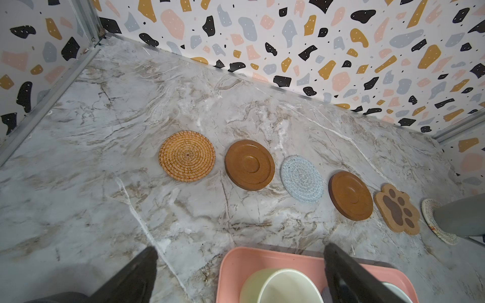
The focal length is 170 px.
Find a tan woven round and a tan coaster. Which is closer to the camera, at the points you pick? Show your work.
Tan woven round: at (187, 153), depth ≈ 33.9 cm
Tan coaster: at (399, 212), depth ≈ 41.3 cm
Depths: 33.9 < 41.3
Closer to the camera: tan woven round
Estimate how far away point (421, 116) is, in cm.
60.0
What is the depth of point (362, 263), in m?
0.336
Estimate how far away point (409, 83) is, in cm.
51.2
